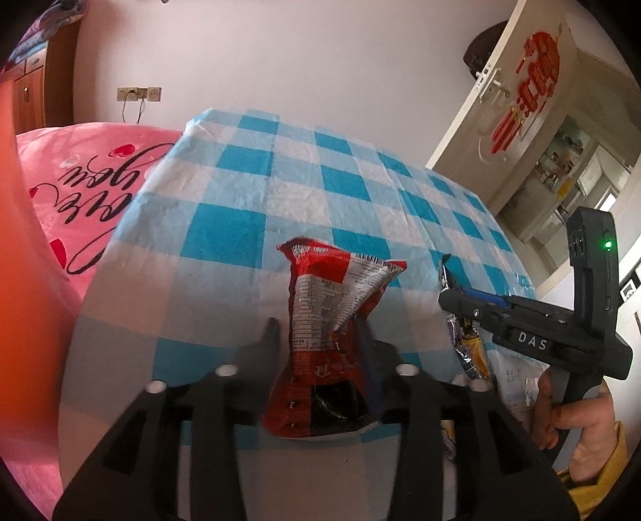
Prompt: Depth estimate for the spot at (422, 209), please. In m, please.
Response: 0.310 m

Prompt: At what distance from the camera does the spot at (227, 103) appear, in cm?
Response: 110.2 cm

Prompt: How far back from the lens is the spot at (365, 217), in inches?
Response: 9.6 in

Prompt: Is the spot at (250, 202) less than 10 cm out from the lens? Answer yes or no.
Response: no

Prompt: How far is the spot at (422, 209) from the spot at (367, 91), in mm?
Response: 1175 mm

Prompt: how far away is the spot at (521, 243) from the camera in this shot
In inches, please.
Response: 109.4 in

